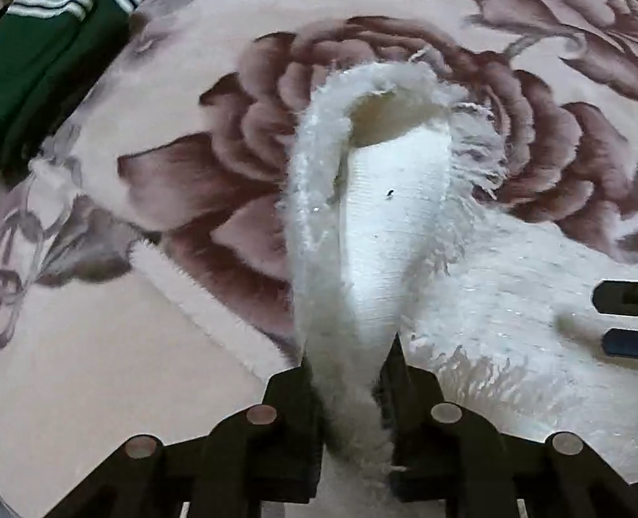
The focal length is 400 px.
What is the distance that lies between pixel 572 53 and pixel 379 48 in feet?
0.892

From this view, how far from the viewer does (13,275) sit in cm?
40.1

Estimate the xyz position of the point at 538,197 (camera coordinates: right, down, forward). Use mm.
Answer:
(212, -58, 336)

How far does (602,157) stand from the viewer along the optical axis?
340 mm

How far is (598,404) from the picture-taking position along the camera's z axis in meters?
0.254

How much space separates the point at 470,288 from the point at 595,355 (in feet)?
0.429

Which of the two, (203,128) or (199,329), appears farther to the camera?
(203,128)

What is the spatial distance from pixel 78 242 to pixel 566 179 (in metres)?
0.528

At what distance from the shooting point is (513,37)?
0.417m

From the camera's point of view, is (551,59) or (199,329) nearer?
(199,329)

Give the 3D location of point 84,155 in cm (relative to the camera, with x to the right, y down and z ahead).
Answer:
(-31.0, -12.8, 43.8)

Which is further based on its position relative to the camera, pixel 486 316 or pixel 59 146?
pixel 59 146

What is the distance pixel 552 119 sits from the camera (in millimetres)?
364

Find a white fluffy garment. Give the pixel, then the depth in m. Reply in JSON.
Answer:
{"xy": [508, 311], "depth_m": 0.290}

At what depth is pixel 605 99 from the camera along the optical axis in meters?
0.364

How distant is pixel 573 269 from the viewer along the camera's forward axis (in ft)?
0.979

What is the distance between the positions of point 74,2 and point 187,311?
1.676 feet

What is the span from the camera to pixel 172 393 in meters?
0.310
